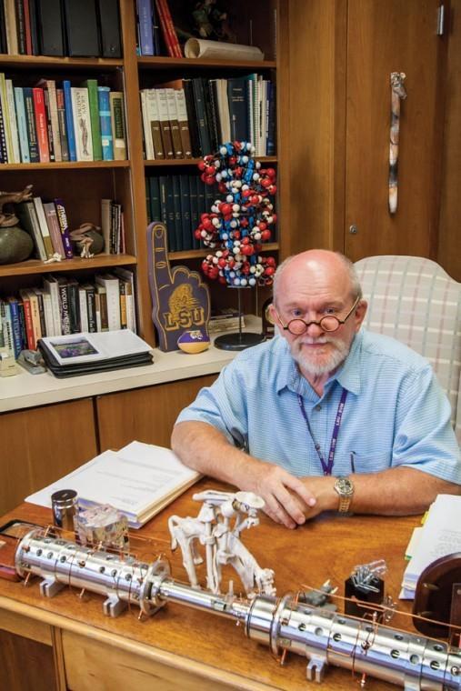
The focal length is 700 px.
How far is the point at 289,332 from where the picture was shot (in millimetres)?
1624

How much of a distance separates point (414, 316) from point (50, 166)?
143 centimetres

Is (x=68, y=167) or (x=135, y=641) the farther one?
(x=68, y=167)

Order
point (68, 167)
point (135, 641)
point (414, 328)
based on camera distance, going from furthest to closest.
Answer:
point (68, 167) → point (414, 328) → point (135, 641)

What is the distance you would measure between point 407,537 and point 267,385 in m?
0.55

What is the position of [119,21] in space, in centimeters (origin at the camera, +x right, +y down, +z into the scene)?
(-40, -118, 255)

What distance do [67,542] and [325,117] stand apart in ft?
6.83

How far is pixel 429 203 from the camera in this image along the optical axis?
303 cm

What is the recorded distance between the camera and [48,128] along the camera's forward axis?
260 cm

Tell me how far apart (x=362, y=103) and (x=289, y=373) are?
1512mm

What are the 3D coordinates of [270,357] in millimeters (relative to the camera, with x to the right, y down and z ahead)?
(101, 31, 1768)

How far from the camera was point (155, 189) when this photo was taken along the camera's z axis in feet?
9.20

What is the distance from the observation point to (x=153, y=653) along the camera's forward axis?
1.02 meters

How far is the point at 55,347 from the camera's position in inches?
103

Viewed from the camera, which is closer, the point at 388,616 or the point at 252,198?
the point at 388,616

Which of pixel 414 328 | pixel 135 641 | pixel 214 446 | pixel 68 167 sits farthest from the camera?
pixel 68 167

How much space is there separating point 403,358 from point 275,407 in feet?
1.10

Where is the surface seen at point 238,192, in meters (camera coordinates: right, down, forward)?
(0.03, -0.58, 2.64)

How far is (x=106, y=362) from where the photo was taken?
2562 millimetres

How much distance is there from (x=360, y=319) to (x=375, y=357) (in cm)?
10

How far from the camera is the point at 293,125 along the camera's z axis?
2.92 metres

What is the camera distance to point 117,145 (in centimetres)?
269

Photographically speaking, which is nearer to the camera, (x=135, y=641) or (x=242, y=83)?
(x=135, y=641)
